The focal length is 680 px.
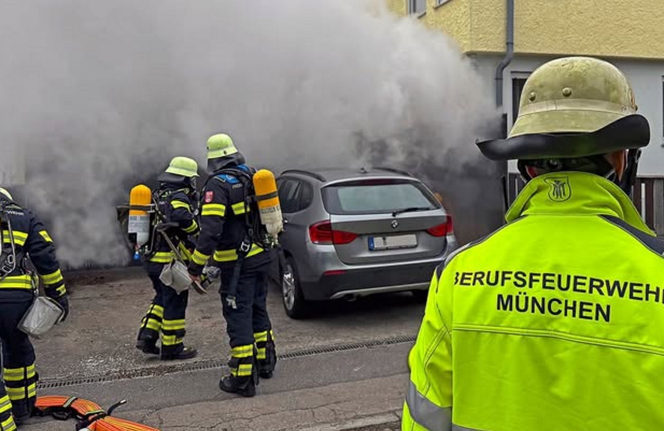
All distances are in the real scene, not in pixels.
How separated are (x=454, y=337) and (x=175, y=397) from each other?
4173mm

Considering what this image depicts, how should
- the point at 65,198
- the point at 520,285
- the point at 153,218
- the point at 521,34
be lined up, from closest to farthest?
the point at 520,285, the point at 153,218, the point at 65,198, the point at 521,34

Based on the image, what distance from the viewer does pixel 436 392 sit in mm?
1492

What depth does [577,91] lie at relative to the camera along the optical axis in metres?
1.44

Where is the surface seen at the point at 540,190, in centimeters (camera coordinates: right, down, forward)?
(45, -5, 146)

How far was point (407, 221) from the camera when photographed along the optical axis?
696 cm

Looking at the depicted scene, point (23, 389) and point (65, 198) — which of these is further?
point (65, 198)

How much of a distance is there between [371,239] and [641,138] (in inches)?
217

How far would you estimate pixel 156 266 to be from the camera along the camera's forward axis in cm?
631

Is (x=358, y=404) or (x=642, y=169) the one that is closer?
(x=358, y=404)

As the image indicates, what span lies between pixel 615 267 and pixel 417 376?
0.50 metres

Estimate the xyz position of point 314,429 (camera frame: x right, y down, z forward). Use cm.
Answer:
(-11, 140, 447)

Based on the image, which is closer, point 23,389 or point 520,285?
point 520,285

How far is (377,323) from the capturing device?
23.7 feet

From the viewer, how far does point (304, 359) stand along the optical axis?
6050 millimetres

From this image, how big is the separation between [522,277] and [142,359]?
548 cm

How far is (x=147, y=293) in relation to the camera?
30.5 ft

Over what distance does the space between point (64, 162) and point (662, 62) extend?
10.7 m

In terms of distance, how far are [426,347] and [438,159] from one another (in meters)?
9.56

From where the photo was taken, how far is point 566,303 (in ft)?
4.33

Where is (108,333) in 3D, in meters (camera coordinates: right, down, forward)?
(-2.31, 1.23, 7.25)

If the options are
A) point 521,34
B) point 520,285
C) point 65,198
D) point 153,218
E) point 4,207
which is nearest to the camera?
point 520,285

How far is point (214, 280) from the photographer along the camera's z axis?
5555 mm
